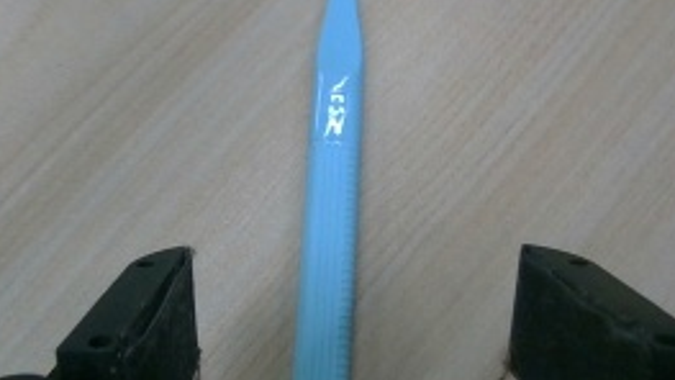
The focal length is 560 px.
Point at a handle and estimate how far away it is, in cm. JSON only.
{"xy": [327, 283], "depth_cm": 13.2}
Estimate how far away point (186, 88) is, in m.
0.146
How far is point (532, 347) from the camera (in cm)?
9.2
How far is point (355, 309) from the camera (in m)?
0.133
